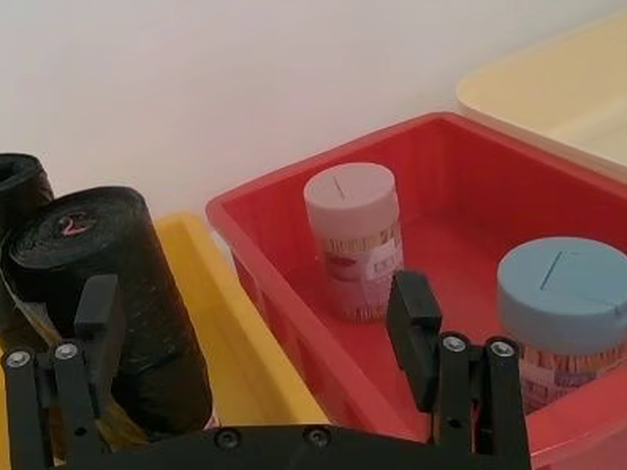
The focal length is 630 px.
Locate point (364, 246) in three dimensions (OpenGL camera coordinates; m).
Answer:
(0.027, -0.006, -0.339)

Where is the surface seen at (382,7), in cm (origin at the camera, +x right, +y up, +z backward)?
(5.0, 17.0, -47.6)

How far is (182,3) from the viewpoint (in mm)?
412

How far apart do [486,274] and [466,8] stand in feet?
0.768

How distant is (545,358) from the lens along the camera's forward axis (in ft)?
0.820

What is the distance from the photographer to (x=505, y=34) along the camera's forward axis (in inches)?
21.07

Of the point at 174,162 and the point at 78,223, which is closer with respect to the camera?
the point at 78,223

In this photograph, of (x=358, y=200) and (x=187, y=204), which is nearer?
(x=358, y=200)

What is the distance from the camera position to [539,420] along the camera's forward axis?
214mm

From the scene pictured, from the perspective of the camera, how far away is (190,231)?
0.359 metres

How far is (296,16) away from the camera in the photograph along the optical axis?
17.74 inches

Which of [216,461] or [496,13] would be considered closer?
[216,461]

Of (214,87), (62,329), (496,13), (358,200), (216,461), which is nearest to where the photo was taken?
(216,461)

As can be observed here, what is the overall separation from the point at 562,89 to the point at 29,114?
1.279 ft

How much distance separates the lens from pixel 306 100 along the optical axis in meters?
0.483

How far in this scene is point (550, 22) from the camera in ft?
1.799

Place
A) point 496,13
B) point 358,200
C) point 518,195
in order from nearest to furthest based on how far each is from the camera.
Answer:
point 358,200 → point 518,195 → point 496,13

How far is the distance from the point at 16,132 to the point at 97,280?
291 millimetres

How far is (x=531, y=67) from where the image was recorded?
0.477 meters

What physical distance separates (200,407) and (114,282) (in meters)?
0.075

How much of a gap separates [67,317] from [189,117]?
0.294 m

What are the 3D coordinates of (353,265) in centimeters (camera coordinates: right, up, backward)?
(2.1, -1.6, -34.5)

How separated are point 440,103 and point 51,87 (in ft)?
1.022
